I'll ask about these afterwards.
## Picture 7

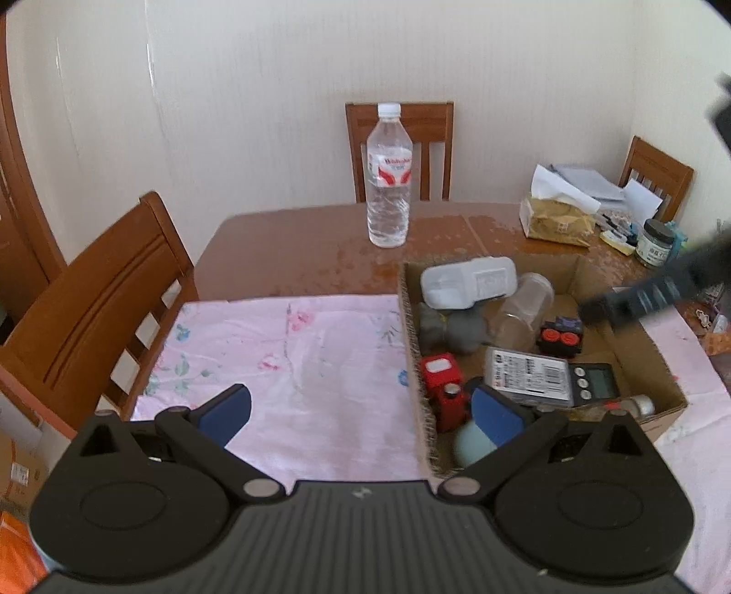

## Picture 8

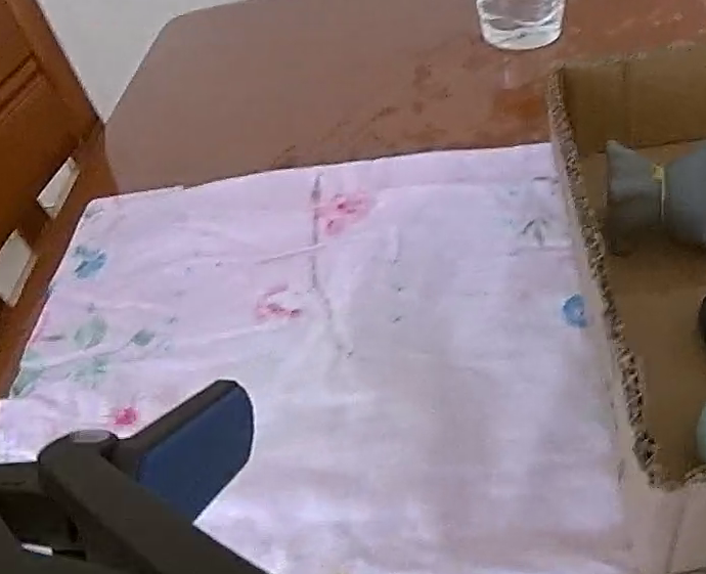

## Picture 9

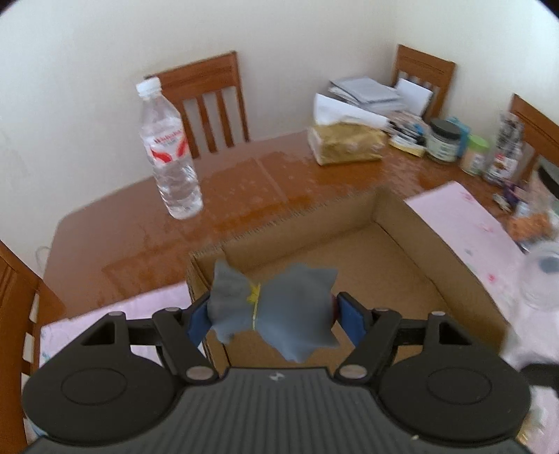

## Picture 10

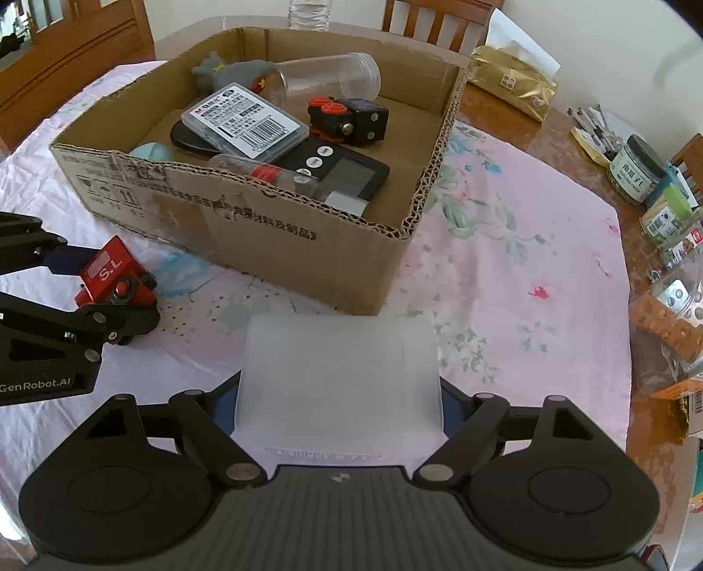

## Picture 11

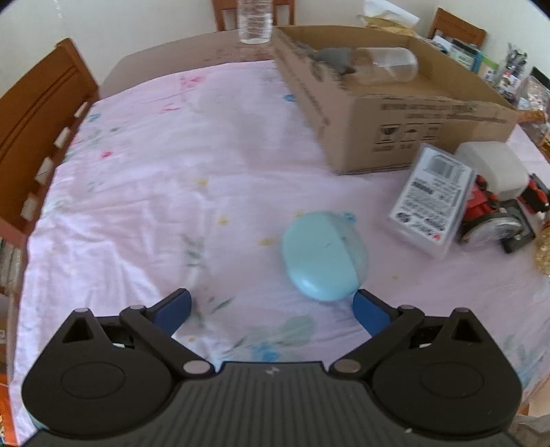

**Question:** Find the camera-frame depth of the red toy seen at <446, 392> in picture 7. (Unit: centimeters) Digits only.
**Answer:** 24.4

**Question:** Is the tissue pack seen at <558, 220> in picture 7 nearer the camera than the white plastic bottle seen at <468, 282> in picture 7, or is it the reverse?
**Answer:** white plastic bottle

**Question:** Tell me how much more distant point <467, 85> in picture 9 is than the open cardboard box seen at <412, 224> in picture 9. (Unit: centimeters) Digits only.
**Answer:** 52.7

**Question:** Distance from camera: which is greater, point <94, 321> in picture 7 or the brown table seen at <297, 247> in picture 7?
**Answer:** brown table seen at <297, 247> in picture 7

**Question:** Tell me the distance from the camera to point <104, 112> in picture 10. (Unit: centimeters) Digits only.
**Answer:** 17.2

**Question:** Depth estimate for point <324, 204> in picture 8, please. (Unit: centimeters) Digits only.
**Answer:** 43.1

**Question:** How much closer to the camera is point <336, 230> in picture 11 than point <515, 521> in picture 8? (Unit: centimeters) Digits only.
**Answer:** 12.6

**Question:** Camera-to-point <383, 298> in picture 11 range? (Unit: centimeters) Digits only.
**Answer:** 15.0

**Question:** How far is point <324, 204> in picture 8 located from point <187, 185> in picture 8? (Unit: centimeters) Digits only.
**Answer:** 10.8

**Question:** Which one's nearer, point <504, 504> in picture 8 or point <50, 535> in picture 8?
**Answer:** point <50, 535> in picture 8

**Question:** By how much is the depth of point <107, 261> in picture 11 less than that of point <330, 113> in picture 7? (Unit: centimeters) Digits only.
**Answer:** 92.0

